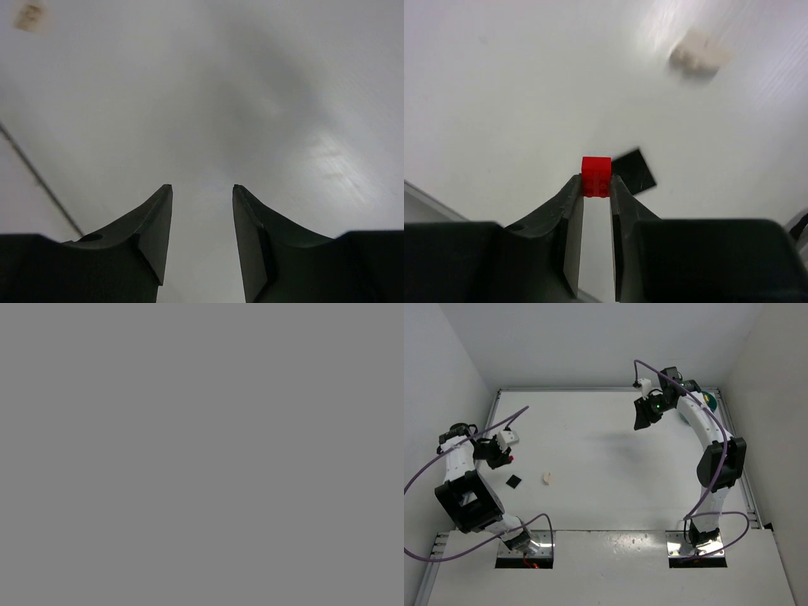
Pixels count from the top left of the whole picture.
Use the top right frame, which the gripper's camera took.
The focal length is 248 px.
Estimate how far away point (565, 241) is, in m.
0.086
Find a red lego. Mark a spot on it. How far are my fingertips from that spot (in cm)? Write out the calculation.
Where the fingertips would meet: at (597, 182), depth ≈ 14.9 cm
Red lego: at (595, 176), depth ≈ 13.5 cm
Ahead = object depth − fingertip depth = 13.5 − 14.9 = -1.4 cm
Right of the fingertips ≈ 0.0 cm
Down from the fingertips ≈ -0.5 cm
Distance = √(ahead² + right² + down²) = √((-1.4)² + 0.0² + (-0.5)²) = 1.5 cm
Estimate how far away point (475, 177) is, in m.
0.296
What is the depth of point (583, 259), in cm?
30.4
